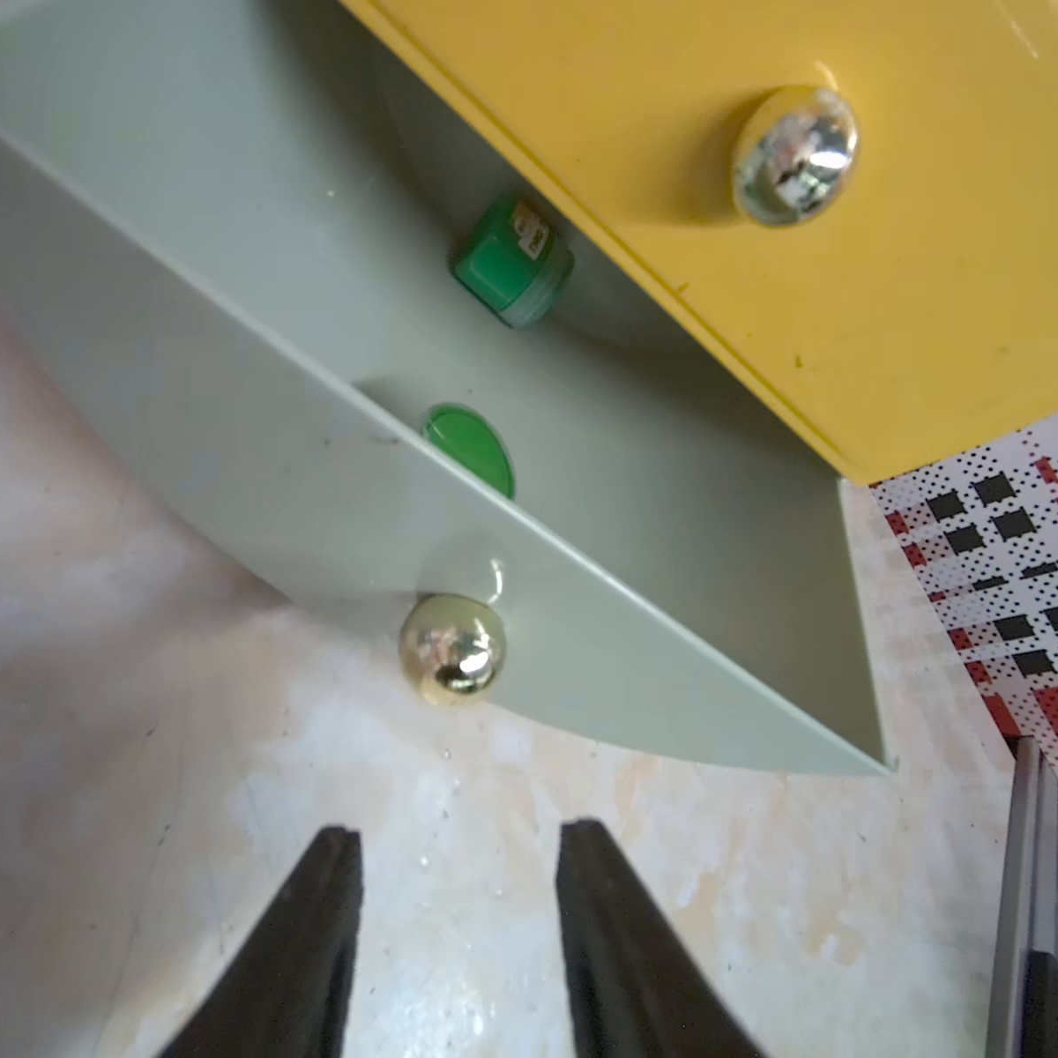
**Figure out whether the yellow drawer or the drawer knob at (795, 148) is nearer the camera.**
The drawer knob

**Grasp planning: width of the drawer knob at (795, 148) in centimetres? Round it.**
Approximately 2 cm

